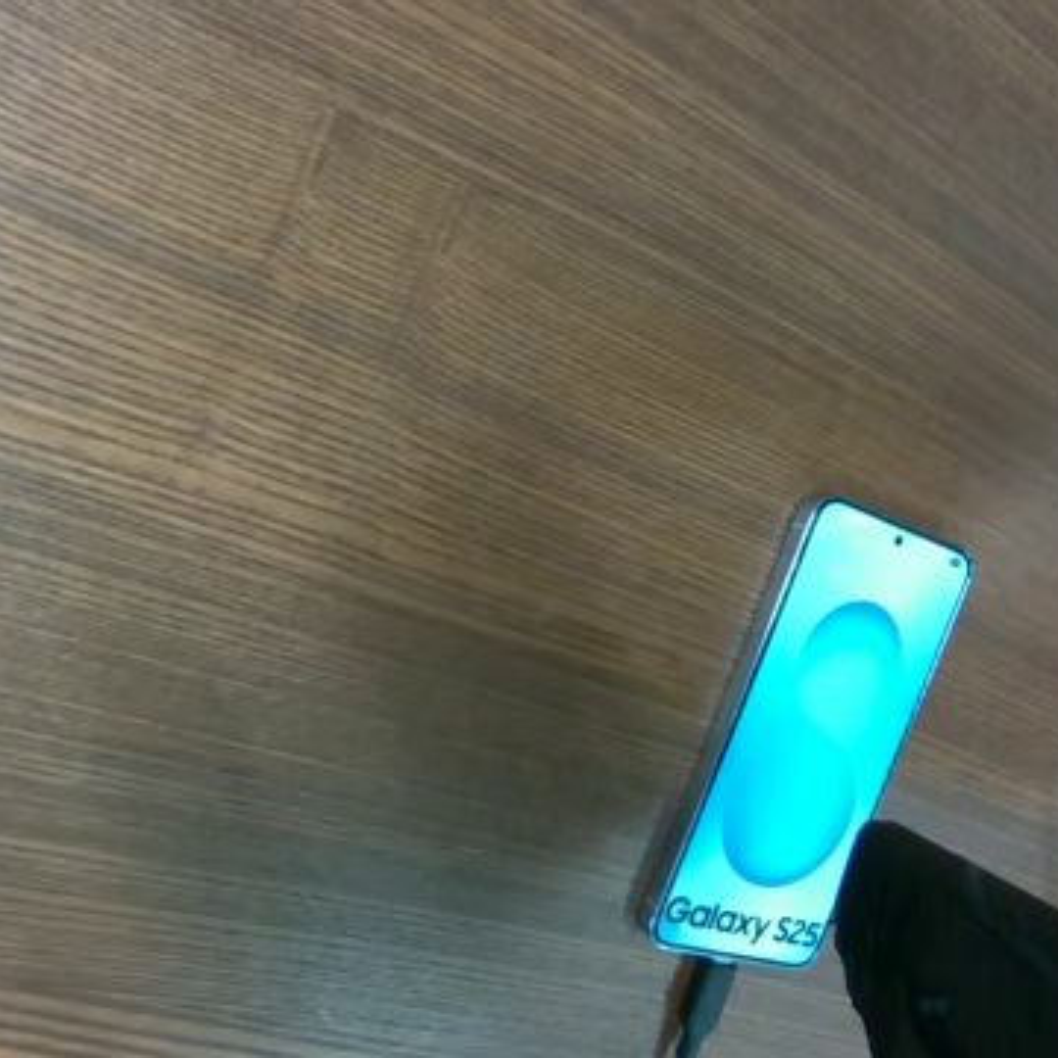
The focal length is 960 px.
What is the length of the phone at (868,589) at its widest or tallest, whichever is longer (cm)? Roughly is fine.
about 14 cm
